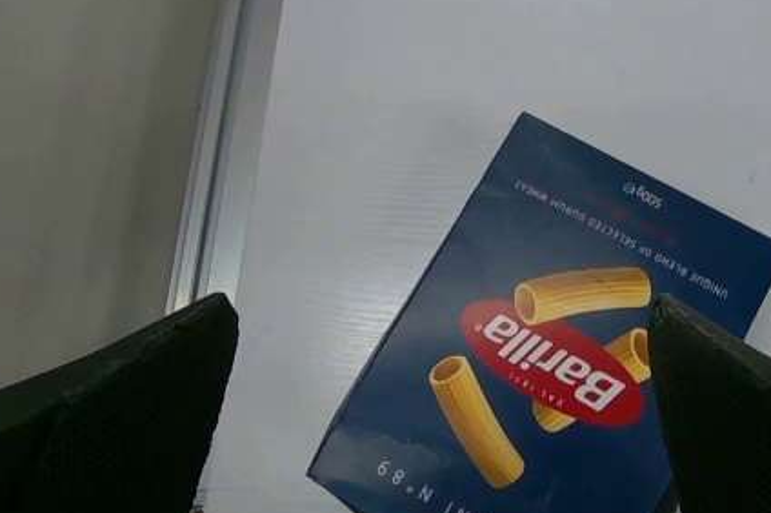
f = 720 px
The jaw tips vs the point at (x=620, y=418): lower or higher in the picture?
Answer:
In the picture, the jaw tips appear higher than the point at (x=620, y=418).
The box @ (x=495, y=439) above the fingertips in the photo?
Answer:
No.
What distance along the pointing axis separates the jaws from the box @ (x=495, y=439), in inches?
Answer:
The box @ (x=495, y=439) is 1.7 inches ahead.
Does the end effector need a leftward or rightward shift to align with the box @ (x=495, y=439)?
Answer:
Right, that's it.
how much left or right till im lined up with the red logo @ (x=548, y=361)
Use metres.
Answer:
That's 0.041 metres to the right.
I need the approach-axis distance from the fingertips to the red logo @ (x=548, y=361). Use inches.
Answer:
The red logo @ (x=548, y=361): 2.8 inches.
